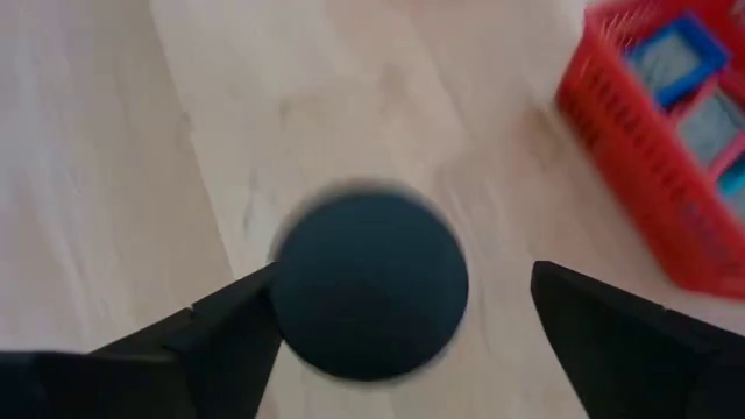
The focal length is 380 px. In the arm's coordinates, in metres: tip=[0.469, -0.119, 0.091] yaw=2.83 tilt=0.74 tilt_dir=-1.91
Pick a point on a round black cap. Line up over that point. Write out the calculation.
Round black cap: at (370, 285)
Spot straight below the gripper: (411, 276)
Error right in the image ~ -0.012 m
Error up in the image ~ -0.006 m
Image right, in the arm's axes = (cos(yaw), sin(yaw)) = (cos(2.83), sin(2.83)) = (-0.952, 0.307)
Image up, in the arm's axes = (-sin(yaw), cos(yaw)) = (-0.307, -0.952)
Move = error right * image right + error up * image up = -0.012 * (-0.952, 0.307) + (-0.006) * (-0.307, -0.952) = (0.013, 0.002) m
New position = tip + move = (0.469, -0.119) + (0.013, 0.002) = (0.482, -0.117) m
Distance to move = sqrt(0.013**2 + 0.002**2) = 0.013 m
Lined up already (within 0.02 m)? 0.013 < 0.02, so yes
